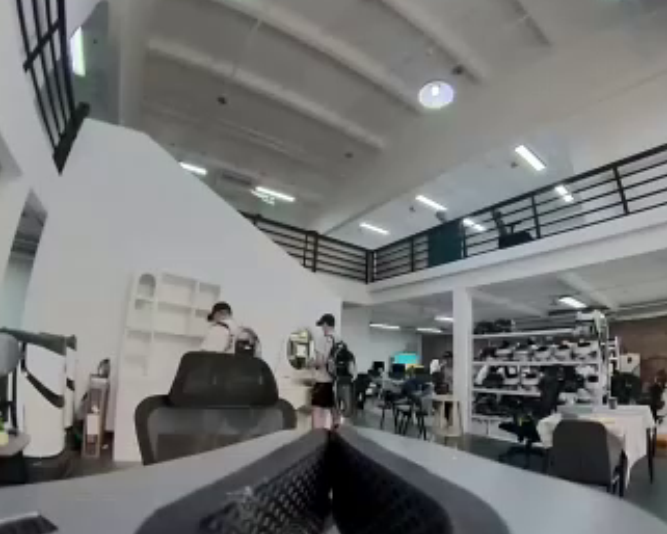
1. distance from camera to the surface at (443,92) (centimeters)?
About 404.3 centimeters from the camera.
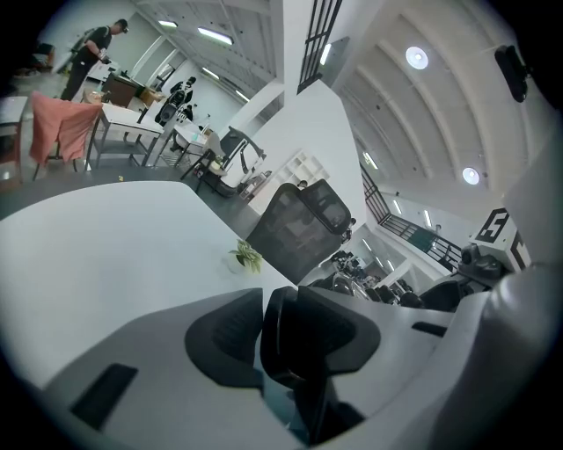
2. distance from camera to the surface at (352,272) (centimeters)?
About 430.1 centimeters from the camera.
